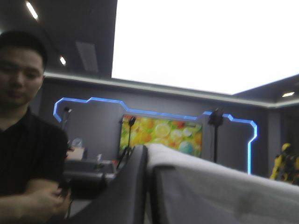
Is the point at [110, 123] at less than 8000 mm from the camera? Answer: Yes
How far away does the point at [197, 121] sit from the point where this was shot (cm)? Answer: The camera is separated from the point at [197, 121] by 561.3 cm.
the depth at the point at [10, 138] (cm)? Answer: Looking through the camera, the point at [10, 138] is about 70.5 cm away.
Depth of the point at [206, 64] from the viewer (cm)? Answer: The distance from the camera to the point at [206, 64] is 333.2 cm.
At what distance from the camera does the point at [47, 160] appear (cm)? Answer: Relative to the camera, the point at [47, 160] sits at a depth of 75.7 cm.
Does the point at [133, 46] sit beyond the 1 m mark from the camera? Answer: Yes
